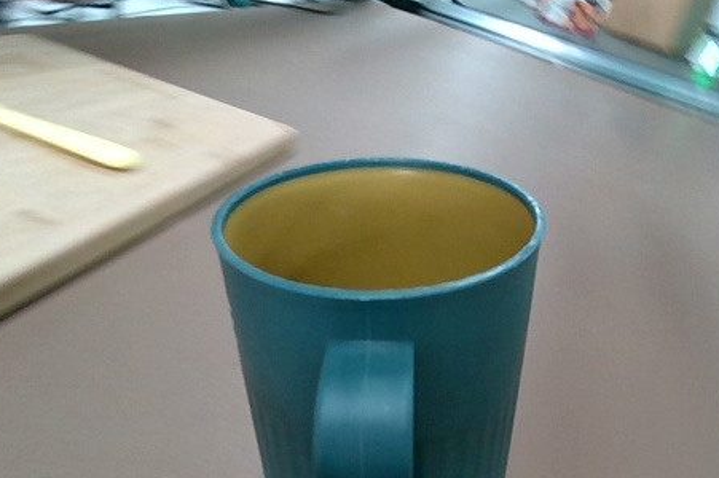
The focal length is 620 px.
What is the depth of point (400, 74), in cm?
84.0
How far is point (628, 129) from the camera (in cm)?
94.8
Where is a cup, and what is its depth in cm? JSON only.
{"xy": [380, 273], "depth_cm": 19.5}
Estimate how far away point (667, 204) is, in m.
0.653
